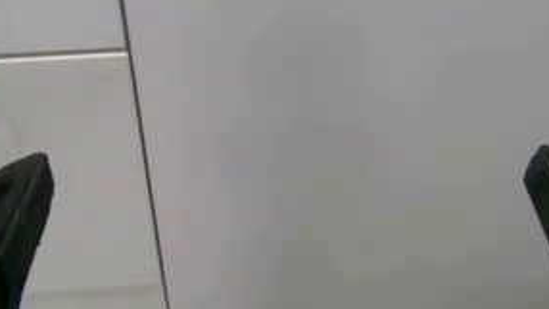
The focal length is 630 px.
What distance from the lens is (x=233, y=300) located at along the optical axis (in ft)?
1.749

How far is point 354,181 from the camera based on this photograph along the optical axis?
470 millimetres

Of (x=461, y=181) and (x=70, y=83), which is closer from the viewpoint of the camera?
(x=70, y=83)

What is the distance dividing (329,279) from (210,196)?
0.138 metres

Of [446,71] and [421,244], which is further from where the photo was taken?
[421,244]

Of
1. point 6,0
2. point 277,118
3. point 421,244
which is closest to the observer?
point 6,0

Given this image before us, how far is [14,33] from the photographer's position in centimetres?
37.5

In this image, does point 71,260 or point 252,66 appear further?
point 71,260

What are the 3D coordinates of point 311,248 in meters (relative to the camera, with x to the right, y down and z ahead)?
(0.030, 0.076, 0.507)

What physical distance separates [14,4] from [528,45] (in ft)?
1.036

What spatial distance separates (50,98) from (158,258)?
0.517 ft

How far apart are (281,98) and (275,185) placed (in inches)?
2.87

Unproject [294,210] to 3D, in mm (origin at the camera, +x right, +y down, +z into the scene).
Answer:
(16, 43, 480)

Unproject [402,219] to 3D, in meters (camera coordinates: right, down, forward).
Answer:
(0.100, 0.052, 0.499)

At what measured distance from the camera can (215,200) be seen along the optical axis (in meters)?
0.466

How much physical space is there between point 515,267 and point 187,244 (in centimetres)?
28.6

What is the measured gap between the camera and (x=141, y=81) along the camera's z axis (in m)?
0.400

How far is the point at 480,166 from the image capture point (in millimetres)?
476

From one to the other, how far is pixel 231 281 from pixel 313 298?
7.7 centimetres

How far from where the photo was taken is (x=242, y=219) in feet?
1.572

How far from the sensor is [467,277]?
554 millimetres

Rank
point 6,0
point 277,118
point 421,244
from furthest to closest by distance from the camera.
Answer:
point 421,244 > point 277,118 > point 6,0

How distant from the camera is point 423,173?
0.474 meters
